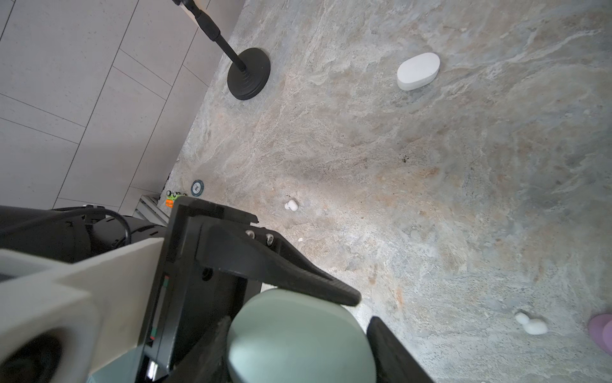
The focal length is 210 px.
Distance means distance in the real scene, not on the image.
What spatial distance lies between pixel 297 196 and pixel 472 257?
0.931 ft

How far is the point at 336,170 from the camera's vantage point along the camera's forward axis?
395 mm

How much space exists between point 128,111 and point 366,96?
558 millimetres

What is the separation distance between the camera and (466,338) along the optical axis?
28.6cm

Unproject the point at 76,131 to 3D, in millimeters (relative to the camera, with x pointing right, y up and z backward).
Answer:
(-483, 147, -470)

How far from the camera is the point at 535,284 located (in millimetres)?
266

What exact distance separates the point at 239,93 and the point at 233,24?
0.26m

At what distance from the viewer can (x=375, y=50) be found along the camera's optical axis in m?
0.40

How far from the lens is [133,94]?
1.709 feet

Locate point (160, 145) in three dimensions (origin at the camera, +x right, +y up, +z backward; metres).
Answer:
(-0.389, 0.154, -0.615)

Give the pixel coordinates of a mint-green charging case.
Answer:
(297, 338)

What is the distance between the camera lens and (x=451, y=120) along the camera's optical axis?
331 mm

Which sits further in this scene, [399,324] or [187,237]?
[399,324]

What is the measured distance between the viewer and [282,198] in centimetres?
43.5

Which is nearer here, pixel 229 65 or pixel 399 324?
pixel 399 324

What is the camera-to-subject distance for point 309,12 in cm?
47.5

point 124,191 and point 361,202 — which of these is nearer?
point 361,202

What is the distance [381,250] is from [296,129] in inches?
10.73
